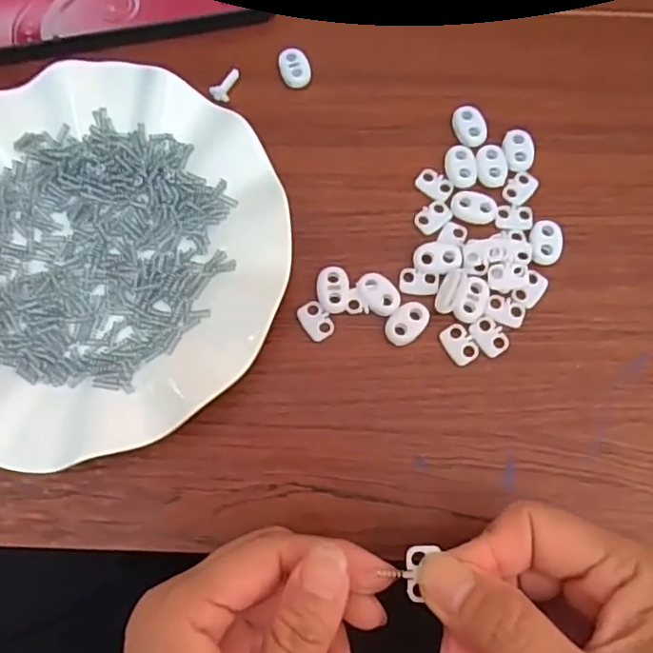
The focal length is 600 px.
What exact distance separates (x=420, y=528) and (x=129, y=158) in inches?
8.69

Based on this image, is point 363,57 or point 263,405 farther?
point 363,57

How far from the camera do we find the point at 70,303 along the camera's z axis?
0.278 metres

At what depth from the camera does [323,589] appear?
0.631 feet

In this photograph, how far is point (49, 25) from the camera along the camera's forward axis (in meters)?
0.319

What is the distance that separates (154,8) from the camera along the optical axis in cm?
32.6

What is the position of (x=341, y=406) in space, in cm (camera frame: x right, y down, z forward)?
(0.7, 3.7, 27.4)

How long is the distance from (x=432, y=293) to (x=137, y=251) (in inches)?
5.58

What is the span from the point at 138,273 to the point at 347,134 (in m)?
0.131

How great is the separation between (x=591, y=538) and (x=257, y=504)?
133mm

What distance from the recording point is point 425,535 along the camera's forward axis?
25.9cm

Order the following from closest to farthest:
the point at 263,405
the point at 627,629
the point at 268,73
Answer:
1. the point at 627,629
2. the point at 263,405
3. the point at 268,73

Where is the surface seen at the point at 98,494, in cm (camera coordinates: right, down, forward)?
(-9.9, 7.3, 26.1)

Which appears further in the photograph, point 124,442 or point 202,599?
point 124,442

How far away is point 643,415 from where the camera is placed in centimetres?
27.2

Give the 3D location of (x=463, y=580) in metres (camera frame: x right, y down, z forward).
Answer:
(0.044, 0.082, 0.195)

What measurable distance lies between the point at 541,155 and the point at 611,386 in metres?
0.121

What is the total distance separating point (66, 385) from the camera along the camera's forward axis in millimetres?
265

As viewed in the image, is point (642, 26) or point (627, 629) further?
point (642, 26)

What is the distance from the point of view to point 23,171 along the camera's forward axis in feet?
0.965

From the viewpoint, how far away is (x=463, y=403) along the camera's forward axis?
275 millimetres

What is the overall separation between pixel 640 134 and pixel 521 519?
22.2 centimetres

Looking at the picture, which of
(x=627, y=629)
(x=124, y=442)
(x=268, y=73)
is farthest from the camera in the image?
(x=268, y=73)
